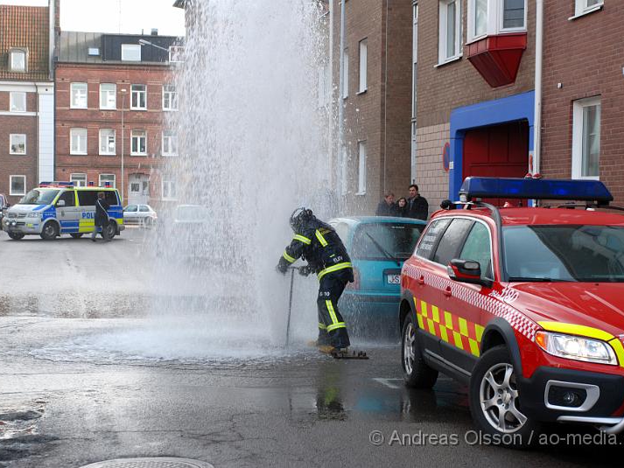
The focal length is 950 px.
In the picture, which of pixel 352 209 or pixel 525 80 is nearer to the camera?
pixel 525 80

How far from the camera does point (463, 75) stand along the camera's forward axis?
19876mm

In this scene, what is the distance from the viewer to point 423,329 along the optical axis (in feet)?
26.9

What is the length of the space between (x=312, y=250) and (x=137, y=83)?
2551 inches

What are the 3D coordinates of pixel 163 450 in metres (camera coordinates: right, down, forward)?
(-0.95, 1.39, 6.07)

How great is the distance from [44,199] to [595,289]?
1311 inches

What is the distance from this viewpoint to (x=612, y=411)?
5.52 meters

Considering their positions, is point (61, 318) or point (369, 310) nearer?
point (369, 310)

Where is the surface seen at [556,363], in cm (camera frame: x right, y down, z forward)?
(147, 78, 568)

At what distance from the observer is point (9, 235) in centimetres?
3774

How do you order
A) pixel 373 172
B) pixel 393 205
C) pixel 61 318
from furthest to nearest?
pixel 373 172
pixel 393 205
pixel 61 318

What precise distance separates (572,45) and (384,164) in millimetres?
11368

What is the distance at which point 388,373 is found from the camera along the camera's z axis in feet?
30.6

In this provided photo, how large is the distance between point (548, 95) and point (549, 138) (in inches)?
29.2

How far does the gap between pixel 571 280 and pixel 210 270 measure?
995 cm

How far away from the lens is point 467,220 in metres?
7.83

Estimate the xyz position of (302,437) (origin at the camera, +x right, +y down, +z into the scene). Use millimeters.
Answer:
(-66, 1393, 6465)

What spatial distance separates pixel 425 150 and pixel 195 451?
17.2 metres

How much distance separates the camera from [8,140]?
69.7 metres

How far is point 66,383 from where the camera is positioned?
847 cm

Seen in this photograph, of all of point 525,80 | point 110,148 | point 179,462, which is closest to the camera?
point 179,462

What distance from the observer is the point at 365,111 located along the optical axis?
91.5 ft

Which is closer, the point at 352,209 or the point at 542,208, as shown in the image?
the point at 542,208
